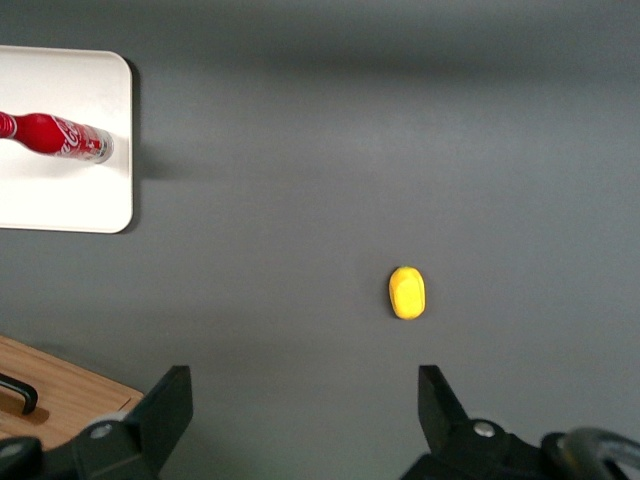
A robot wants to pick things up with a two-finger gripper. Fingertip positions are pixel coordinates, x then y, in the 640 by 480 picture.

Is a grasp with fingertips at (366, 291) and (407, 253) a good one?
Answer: No

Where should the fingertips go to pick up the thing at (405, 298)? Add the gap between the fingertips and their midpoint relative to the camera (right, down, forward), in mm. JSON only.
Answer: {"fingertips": [[382, 289], [426, 289]], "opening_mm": 69, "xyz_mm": [122, 76, 592]}

